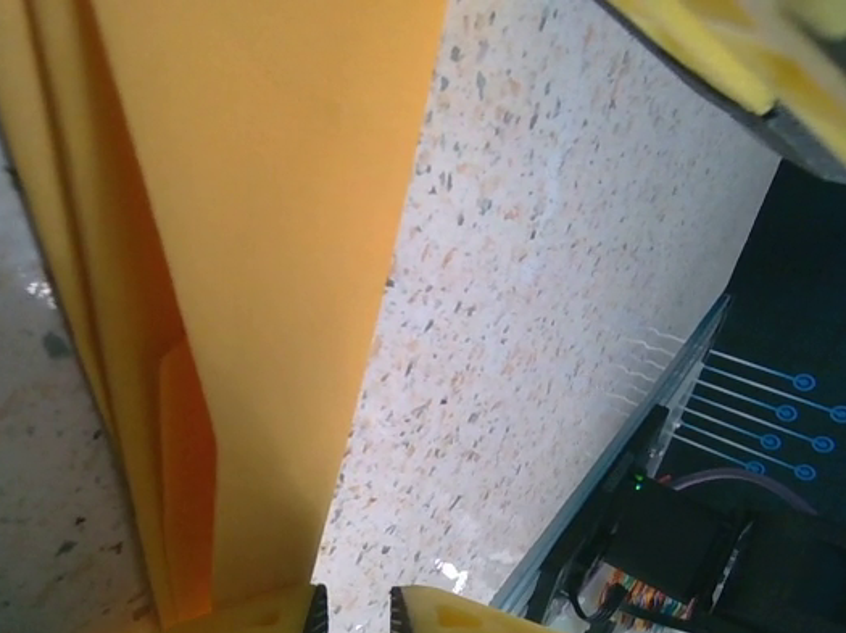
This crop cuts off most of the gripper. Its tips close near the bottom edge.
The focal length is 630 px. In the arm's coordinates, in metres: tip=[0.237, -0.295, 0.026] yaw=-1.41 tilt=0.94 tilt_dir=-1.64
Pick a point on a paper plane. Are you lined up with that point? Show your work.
Paper plane: at (261, 242)
Where the gripper would land if lowered straight down: (309, 582)
Gap right in the picture: about -0.001 m
Gap up in the picture: about 0.057 m
Picture right, in the arm's axes = (cos(yaw), sin(yaw)) = (cos(-1.41), sin(-1.41)) = (0.160, -0.987)
Picture up, in the arm's axes = (-sin(yaw), cos(yaw)) = (0.987, 0.160)
Move = gap right * picture right + gap up * picture up = -0.001 * (0.160, -0.987) + 0.057 * (0.987, 0.160) = (0.056, 0.010) m
Goal = tip + move = (0.237, -0.295) + (0.056, 0.010) = (0.293, -0.285) m
Length of the move = sqrt(0.056^2 + 0.010^2) = 0.057 m
Lined up (within 0.02 m)? 0.057 >= 0.02, so no
